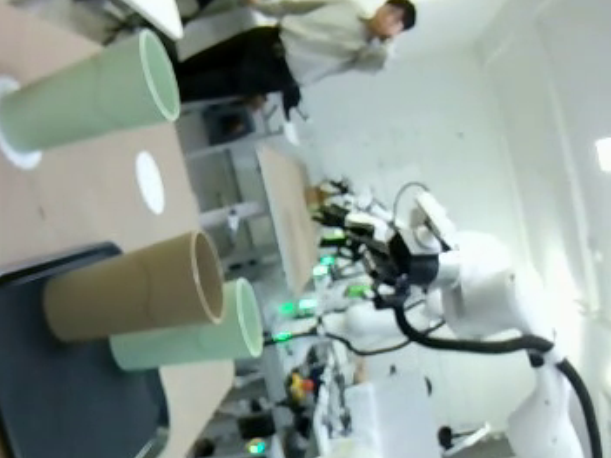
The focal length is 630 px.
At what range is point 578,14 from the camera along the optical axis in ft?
11.28

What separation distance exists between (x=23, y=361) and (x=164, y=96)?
11.08 inches

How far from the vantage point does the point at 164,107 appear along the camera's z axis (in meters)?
0.56

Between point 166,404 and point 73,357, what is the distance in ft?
0.69

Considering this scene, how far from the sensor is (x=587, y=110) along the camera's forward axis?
11.907 feet

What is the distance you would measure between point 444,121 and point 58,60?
15.216ft

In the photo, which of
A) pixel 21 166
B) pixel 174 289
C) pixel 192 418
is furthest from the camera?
pixel 192 418

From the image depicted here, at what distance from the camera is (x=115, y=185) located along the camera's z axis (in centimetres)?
81.1

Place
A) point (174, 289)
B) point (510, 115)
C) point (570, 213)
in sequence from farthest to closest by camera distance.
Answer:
point (510, 115) > point (570, 213) > point (174, 289)

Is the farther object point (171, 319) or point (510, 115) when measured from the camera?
point (510, 115)

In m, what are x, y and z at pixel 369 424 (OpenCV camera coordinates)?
(0.286, 0.813, 2.604)

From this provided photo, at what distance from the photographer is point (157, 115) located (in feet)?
1.83

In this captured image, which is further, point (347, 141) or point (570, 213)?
point (347, 141)

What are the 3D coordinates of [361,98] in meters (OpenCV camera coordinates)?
(0.469, -1.067, 5.148)

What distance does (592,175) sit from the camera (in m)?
3.73

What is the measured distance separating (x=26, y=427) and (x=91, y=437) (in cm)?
11.3

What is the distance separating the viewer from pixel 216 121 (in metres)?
4.18

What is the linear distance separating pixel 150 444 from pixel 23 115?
16.30 inches

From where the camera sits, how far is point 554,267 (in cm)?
457.5

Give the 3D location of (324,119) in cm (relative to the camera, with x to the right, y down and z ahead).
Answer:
(16.9, -89.6, 517.7)

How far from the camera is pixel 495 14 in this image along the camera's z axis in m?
4.55

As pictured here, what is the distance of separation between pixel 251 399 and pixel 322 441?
47.0 centimetres

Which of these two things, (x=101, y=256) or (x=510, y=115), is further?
(x=510, y=115)
